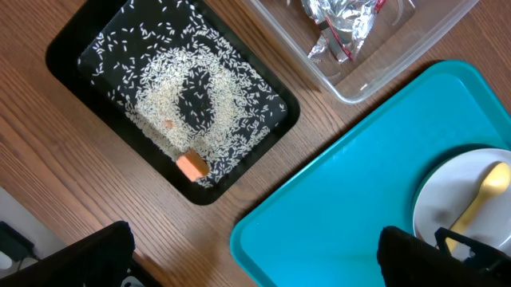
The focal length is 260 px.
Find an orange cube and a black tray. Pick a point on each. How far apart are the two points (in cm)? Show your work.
Orange cube: at (192, 166), depth: about 32.3 cm
Black tray: at (97, 12), depth: about 30.7 cm
Offset across the image: about 21.6 cm
Depth offset = 32.3 - 30.7 = 1.6 cm
Straight-line distance = sqrt(offset across the image^2 + depth offset^2) = sqrt(21.6^2 + 1.6^2) = 21.7 cm
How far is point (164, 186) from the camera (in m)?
0.368
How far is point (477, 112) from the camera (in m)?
0.353
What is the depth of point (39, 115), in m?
0.348
